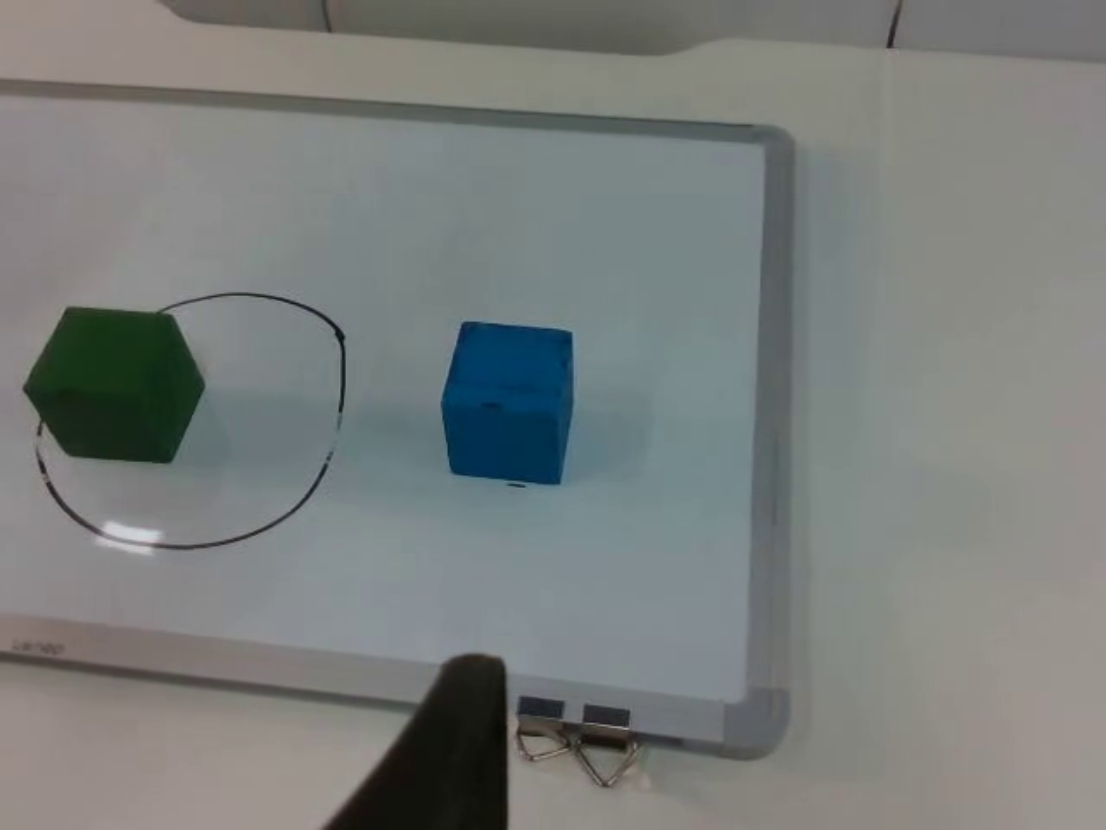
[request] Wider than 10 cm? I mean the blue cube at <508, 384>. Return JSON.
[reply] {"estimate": false}
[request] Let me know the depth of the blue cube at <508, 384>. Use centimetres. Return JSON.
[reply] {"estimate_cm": 43.6}
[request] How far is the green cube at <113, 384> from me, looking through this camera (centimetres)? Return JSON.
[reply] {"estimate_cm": 44.4}
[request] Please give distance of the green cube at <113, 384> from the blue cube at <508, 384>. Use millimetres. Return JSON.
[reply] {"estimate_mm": 166}
